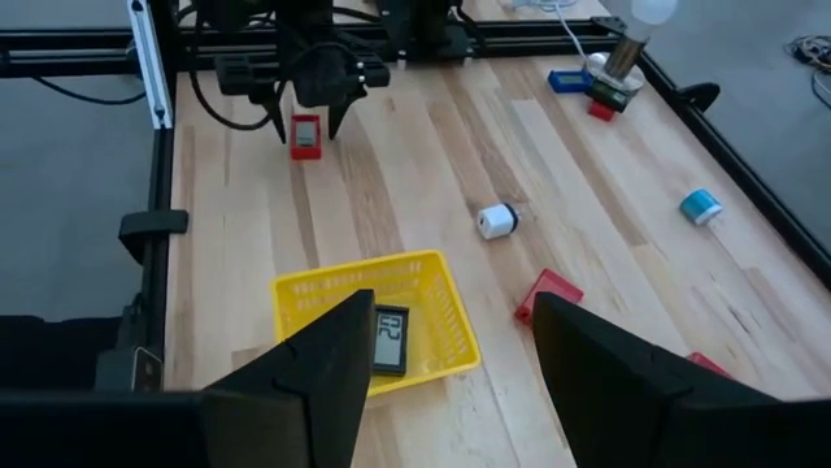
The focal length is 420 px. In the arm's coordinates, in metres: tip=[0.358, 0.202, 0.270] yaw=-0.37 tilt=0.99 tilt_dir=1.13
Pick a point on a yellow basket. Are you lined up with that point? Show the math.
Yellow basket: pixel (408, 277)
Spot straight below the gripper: (391, 464)
Gap right in the image ~ 0.007 m
Gap up in the image ~ 0.156 m
Image right, in the arm's axes = (cos(yaw), sin(yaw)) = (cos(-0.37), sin(-0.37)) = (0.932, -0.362)
Image up, in the arm's axes = (-sin(yaw), cos(yaw)) = (0.362, 0.932)
Move = gap right * image right + gap up * image up = 0.007 * (0.932, -0.362) + 0.156 * (0.362, 0.932) = (0.063, 0.143) m
New position = tip + move = (0.358, 0.202) + (0.063, 0.143) = (0.421, 0.345) m
Distance to move = sqrt(0.063**2 + 0.143**2) = 0.156 m
Lined up (within 0.02 m)? 0.156 >= 0.02, so no
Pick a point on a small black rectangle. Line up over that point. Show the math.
Small black rectangle: pixel (391, 325)
Spot straight below the gripper: (391, 464)
Gap right in the image ~ -0.006 m
Gap up in the image ~ 0.107 m
Image right, in the arm's axes = (cos(yaw), sin(yaw)) = (cos(-0.37), sin(-0.37)) = (0.932, -0.362)
Image up, in the arm's axes = (-sin(yaw), cos(yaw)) = (0.362, 0.932)
Move = gap right * image right + gap up * image up = -0.006 * (0.932, -0.362) + 0.107 * (0.362, 0.932) = (0.033, 0.102) m
New position = tip + move = (0.358, 0.202) + (0.033, 0.102) = (0.391, 0.304) m
Distance to move = sqrt(0.033**2 + 0.102**2) = 0.107 m
Already lined up (within 0.02 m)? 0.107 >= 0.02, so no
